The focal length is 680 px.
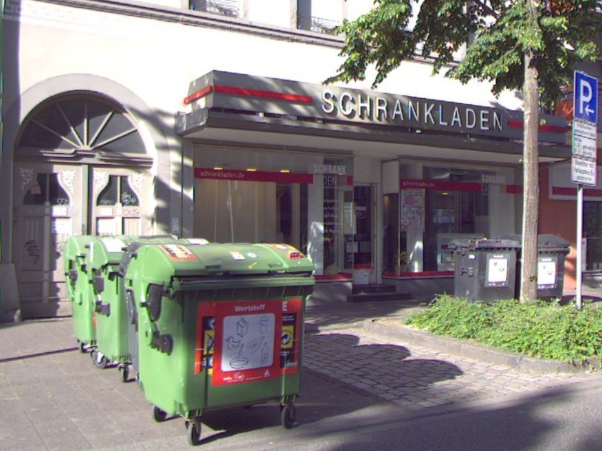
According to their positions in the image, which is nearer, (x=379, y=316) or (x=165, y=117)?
(x=379, y=316)

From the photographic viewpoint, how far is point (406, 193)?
15197mm

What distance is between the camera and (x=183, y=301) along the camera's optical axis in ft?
16.2

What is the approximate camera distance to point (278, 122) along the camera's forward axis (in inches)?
466

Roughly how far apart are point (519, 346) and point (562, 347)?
0.50 m

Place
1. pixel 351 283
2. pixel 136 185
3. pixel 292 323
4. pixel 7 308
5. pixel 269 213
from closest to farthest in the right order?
pixel 292 323, pixel 7 308, pixel 136 185, pixel 351 283, pixel 269 213

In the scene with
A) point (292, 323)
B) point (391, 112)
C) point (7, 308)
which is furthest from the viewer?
point (391, 112)

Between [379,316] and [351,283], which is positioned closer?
[379,316]

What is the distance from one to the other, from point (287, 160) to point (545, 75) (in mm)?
5566

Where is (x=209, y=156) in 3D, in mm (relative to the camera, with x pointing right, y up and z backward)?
(-1823, 1325, -13511)

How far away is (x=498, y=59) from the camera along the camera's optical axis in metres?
10.2

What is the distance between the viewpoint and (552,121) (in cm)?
1553

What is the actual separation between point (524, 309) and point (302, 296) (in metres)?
4.95

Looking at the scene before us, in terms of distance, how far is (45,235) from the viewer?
11686mm

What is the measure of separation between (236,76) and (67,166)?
334 centimetres

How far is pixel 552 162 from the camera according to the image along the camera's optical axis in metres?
17.4

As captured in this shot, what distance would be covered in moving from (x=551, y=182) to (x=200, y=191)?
8.95m

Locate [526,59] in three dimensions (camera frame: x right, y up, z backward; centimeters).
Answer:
(345, 245, -1027)

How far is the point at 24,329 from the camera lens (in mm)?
9976

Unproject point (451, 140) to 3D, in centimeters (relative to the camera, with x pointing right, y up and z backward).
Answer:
(311, 169, -1383)

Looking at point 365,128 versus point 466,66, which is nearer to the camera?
point 466,66

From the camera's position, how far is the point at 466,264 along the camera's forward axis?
12.3 meters

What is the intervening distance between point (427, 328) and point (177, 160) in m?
5.61
